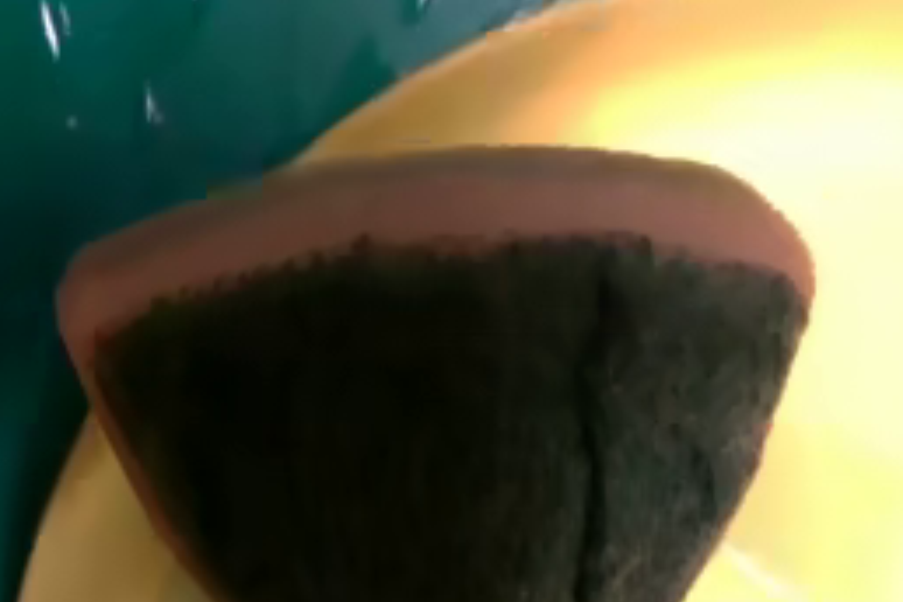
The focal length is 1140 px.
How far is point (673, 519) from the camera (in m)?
0.094
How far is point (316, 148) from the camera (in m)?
0.133
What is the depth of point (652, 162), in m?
0.128
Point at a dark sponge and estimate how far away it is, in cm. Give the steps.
Location: (442, 432)
Edges: (296, 265), (685, 591)
Size in pixels = sqrt((685 - 296)^2 + (591 - 265)^2) = 508 px
Real size ≈ 4.2 cm
Distance from the camera = focal length * real size / size in pixels = 1140 * 4.2 / 508 = 9.4 cm
